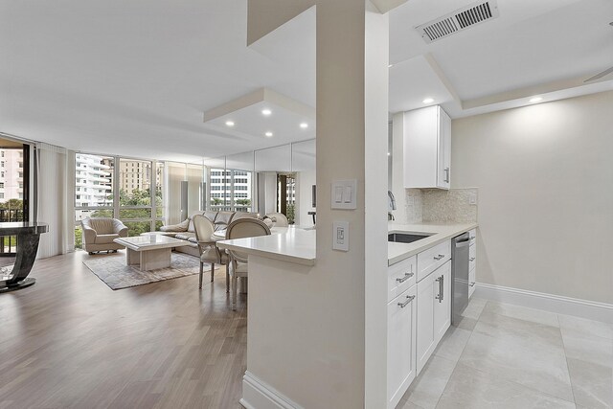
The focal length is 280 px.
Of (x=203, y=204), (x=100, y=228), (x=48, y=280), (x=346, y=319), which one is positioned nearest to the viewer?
(x=346, y=319)

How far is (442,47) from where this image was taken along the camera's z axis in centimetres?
213

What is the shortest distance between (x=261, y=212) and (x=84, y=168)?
4.70 metres

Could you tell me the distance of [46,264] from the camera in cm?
503

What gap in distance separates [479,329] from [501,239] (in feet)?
4.03

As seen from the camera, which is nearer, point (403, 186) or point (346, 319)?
point (346, 319)

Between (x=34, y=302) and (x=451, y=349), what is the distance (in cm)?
438

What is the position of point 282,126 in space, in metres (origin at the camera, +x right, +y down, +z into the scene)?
(-0.37, -1.16, 4.15)

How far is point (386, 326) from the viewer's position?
1.24 m

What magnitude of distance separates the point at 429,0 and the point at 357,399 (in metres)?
1.90

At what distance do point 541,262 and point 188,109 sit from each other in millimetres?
4578

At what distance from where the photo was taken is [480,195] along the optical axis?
11.1ft

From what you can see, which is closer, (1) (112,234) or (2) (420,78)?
(2) (420,78)

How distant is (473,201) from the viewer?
3.43 metres

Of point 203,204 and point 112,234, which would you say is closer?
point 112,234

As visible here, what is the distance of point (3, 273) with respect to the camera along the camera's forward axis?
4.10 m

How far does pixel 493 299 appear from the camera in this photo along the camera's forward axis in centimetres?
326

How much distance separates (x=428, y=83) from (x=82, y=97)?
149 inches

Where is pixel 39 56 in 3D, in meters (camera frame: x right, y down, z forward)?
(-2.20, -1.23, 2.29)

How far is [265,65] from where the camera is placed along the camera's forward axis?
2494 mm

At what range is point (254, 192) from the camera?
649cm

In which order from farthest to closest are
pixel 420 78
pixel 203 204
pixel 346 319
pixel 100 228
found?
pixel 203 204, pixel 100 228, pixel 420 78, pixel 346 319

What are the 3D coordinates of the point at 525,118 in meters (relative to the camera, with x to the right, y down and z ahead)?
(2.45, -0.96, 3.11)
